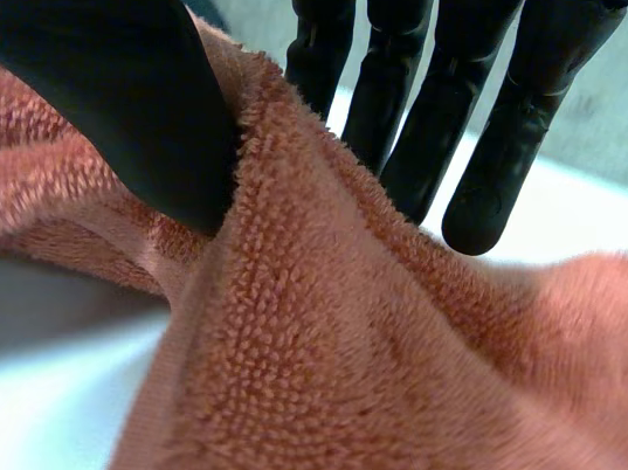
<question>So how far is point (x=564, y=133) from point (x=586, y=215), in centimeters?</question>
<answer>~19.9 cm</answer>
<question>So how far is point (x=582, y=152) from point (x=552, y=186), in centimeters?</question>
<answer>~14.6 cm</answer>
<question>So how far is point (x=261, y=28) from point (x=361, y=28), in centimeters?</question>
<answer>~16.2 cm</answer>
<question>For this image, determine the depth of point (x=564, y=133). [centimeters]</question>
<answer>~53.4 cm</answer>
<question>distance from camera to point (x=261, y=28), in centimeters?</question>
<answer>~68.4 cm</answer>
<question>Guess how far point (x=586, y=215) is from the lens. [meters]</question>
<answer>~0.379 m</answer>
